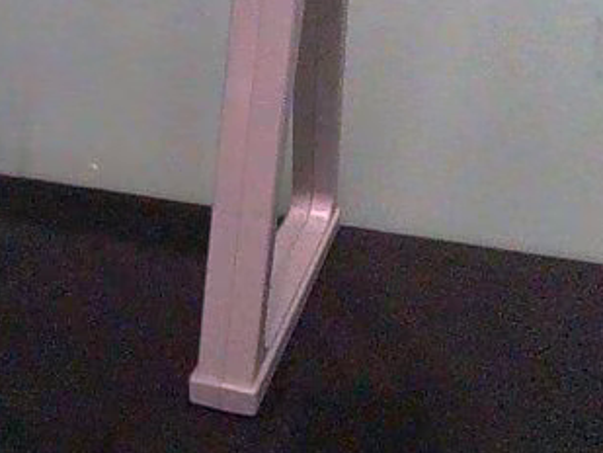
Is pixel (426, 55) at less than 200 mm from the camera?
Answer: No
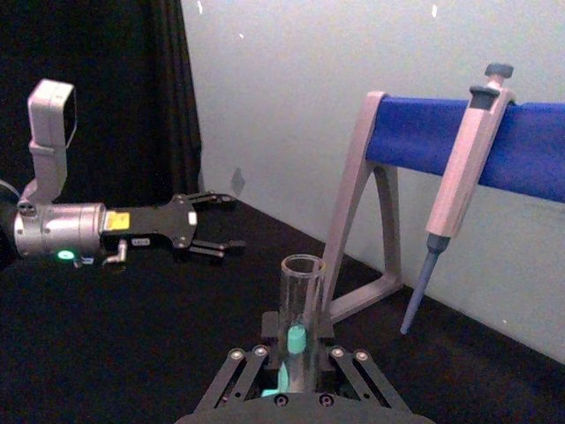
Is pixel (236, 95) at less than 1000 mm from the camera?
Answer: Yes
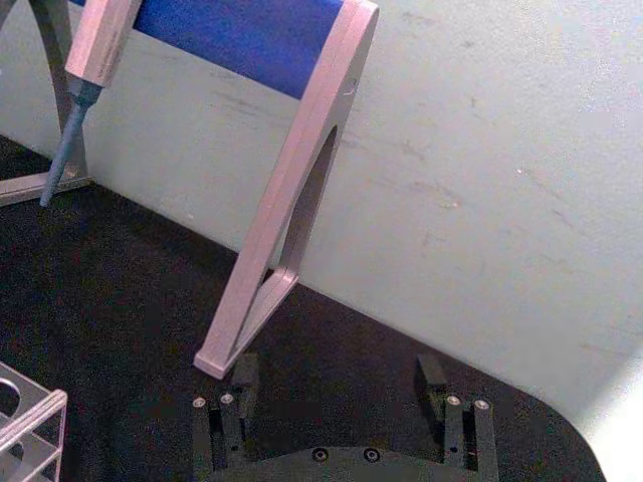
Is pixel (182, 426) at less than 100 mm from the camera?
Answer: No
